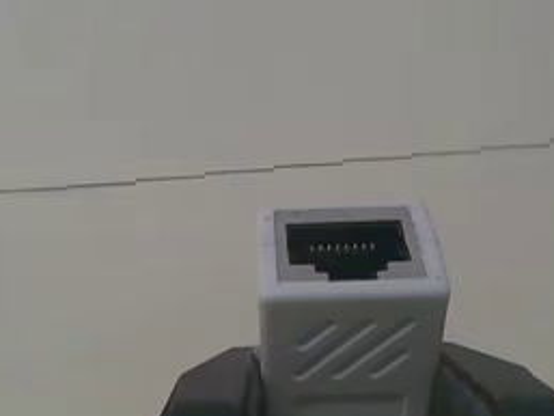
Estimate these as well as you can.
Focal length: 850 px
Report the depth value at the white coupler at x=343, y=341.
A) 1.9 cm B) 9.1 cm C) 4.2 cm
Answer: B)
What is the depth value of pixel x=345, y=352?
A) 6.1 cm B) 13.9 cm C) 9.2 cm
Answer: C)
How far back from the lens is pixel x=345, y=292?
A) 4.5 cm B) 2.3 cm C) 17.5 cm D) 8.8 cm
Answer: D)
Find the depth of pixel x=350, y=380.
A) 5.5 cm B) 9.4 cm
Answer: B)
